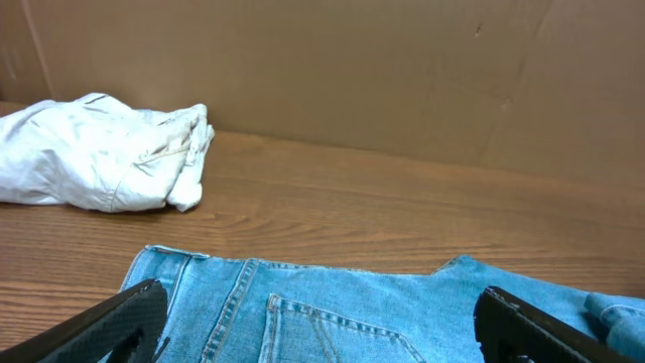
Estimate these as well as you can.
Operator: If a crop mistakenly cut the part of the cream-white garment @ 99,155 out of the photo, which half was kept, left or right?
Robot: Right
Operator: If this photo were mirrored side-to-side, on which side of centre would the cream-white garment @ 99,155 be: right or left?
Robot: Right
